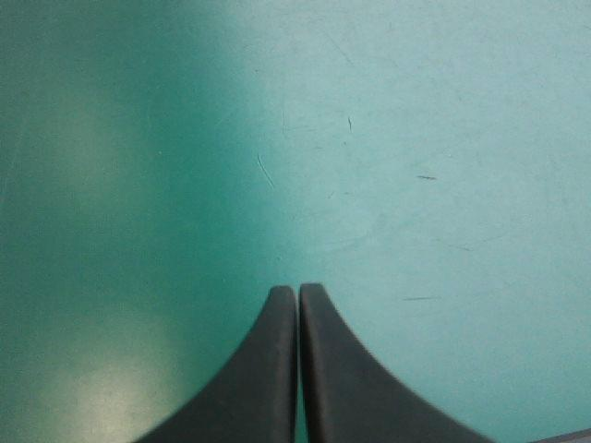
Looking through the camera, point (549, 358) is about 0.198 m away.
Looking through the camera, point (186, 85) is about 0.246 m away.
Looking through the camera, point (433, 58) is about 0.249 m away.
